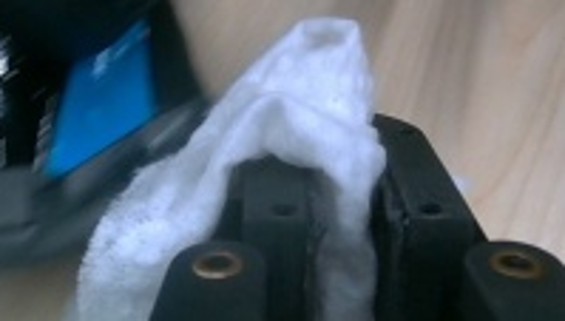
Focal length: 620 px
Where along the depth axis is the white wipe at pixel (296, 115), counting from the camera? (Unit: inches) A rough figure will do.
approx. 3 inches
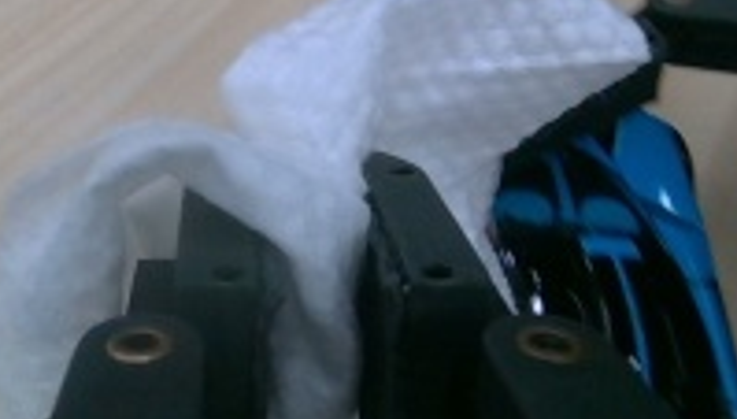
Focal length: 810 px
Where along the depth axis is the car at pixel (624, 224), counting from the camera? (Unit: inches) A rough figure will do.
approx. 7 inches
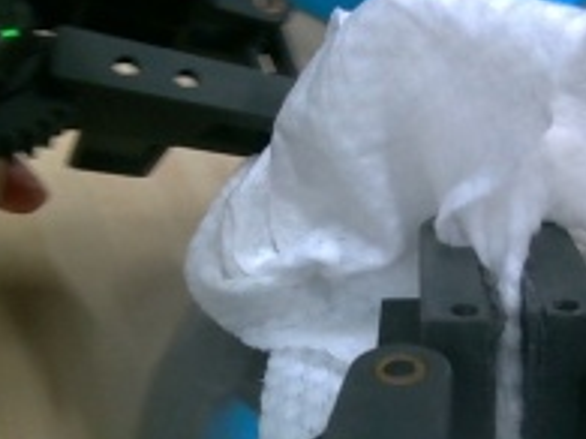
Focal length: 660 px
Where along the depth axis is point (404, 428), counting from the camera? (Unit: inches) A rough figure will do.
approx. 2 inches
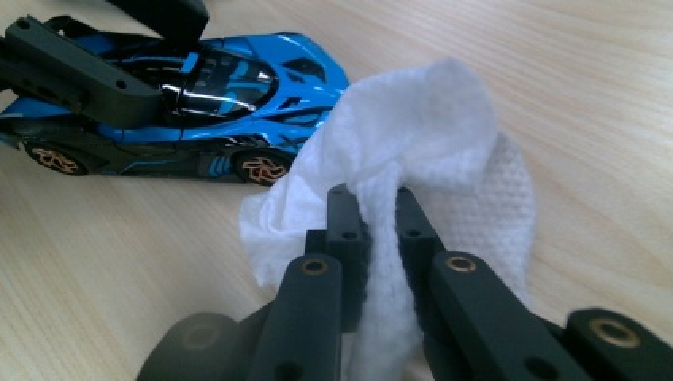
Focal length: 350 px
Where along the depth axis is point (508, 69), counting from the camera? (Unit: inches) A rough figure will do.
approx. 6 inches
